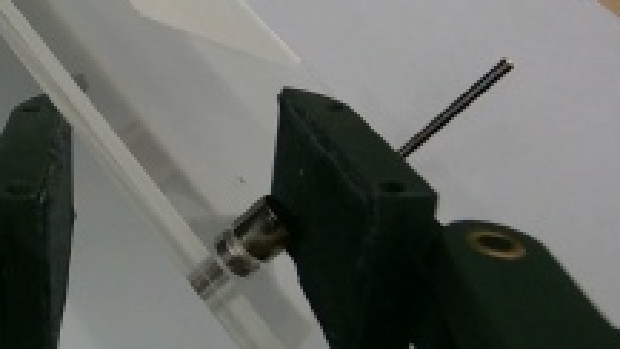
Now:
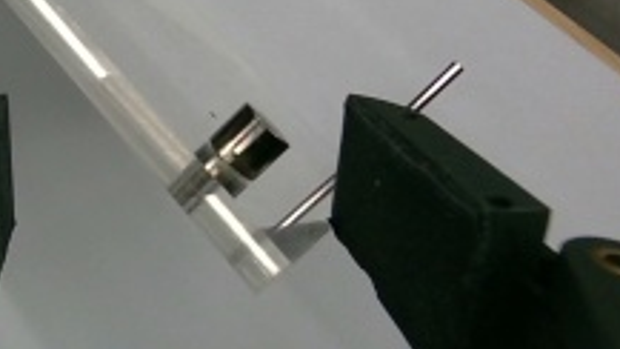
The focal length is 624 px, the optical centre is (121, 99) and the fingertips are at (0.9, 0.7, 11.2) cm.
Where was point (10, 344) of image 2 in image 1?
[76, 337]
